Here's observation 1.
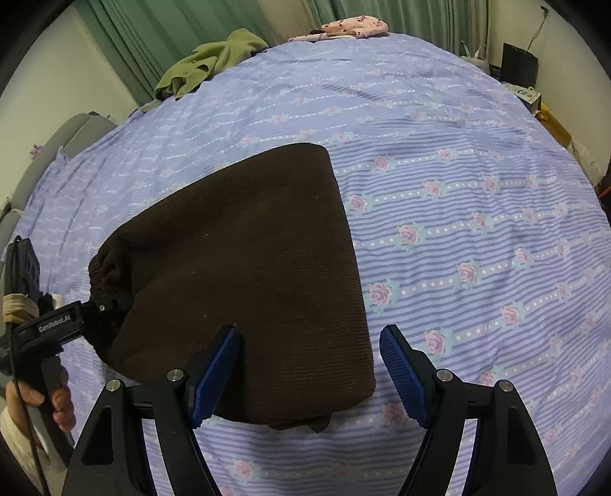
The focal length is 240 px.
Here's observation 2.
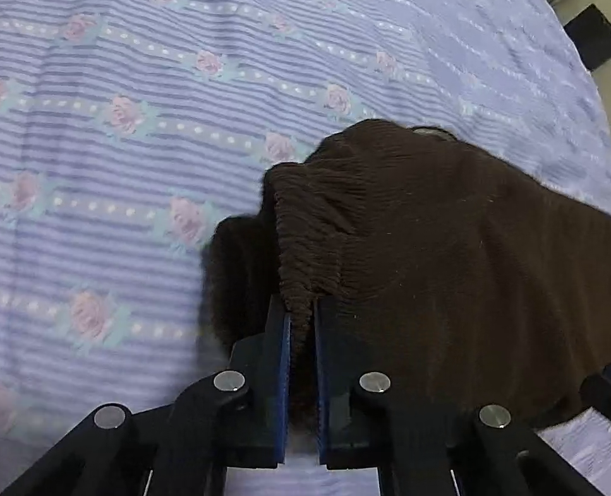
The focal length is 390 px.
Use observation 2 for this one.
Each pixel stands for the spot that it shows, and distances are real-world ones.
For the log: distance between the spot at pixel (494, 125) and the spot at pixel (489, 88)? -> 5.1 centimetres.
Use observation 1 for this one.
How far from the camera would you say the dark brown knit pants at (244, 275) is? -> 14.2 centimetres.
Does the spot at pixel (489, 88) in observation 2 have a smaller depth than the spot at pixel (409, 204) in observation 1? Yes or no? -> No.
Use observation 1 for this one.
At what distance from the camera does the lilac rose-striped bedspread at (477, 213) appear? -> 19.3 centimetres.
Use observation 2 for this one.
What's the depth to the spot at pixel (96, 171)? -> 16.3 centimetres.
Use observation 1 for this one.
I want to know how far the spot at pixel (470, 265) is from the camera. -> 17.4 centimetres.
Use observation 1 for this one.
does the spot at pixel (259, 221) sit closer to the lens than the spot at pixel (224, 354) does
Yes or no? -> No.
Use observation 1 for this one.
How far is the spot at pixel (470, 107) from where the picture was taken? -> 28.3 centimetres.
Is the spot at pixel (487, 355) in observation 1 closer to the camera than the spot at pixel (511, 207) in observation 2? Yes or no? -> Yes.
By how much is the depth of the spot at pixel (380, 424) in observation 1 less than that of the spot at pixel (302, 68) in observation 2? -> 9.1 centimetres.
